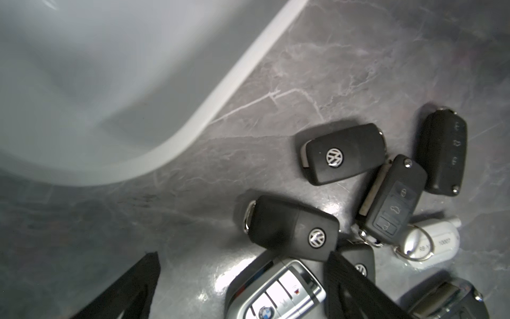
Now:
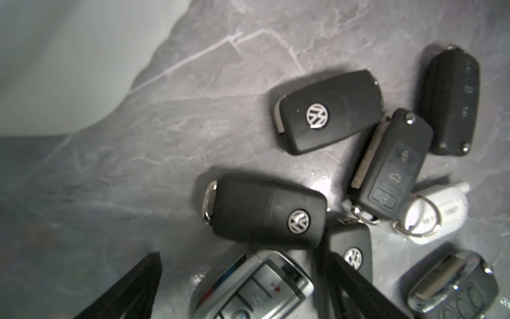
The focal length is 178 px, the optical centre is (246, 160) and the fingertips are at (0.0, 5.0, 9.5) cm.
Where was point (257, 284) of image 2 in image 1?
[281, 285]
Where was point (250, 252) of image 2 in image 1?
[276, 259]
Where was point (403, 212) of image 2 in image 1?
[403, 239]
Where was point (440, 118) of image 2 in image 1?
[433, 164]
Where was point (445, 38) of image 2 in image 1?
[439, 99]
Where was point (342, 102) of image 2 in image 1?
[354, 148]
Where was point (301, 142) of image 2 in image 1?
[321, 176]
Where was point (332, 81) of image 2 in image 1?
[346, 131]
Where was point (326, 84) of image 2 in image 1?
[342, 133]
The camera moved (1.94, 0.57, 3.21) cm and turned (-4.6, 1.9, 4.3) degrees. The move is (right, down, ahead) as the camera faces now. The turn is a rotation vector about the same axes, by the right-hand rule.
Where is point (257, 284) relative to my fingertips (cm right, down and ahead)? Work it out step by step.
Same point in image 1: (281, 285)
Lens distortion: small
Without the rotation = (281, 285) rotated by (4.6, -1.9, -4.3) degrees = (282, 262)
Disparity in x = 282 - 257 = 25 px
Pixels from centre = 282 - 246 = 36 px
Depth = (focal length × move right - pixels from centre × move ahead) / disparity = (178 × 1.94 - 36 × 3.21) / 25 = (345.32 - 115.56) / 25 = 229.76 / 25 = 9.2 cm
Right of the camera ≈ 0.6 cm
Down from the camera ≈ 5.9 cm
From the fingertips = (right, down, depth) - fingertips = (0.6, 5.9, 9.2) - (0.0, 5.0, 9.5) = (0.6, 0.9, -0.3) cm
Between the fingers? yes
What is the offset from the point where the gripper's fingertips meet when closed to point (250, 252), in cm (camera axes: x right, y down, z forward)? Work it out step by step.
Same point in image 1: (276, 259)
Lens distortion: small
Without the rotation = (276, 259) rotated by (4.6, -1.9, -4.3) degrees = (275, 238)
Disparity in x = 275 - 250 = 25 px
Pixels from centre = 275 - 246 = 29 px
Depth = (focal length × move right - pixels from centre × move ahead) / disparity = (178 × 1.94 - 29 × 3.21) / 25 = (345.32 - 93.09) / 25 = 252.23 / 25 = 10.1 cm
Right of the camera ≈ 0.2 cm
Down from the camera ≈ 4.9 cm
From the fingertips = (right, down, depth) - fingertips = (0.2, 4.9, 10.1) - (0.0, 5.0, 9.5) = (0.2, -0.1, 0.6) cm
Between the fingers? maybe
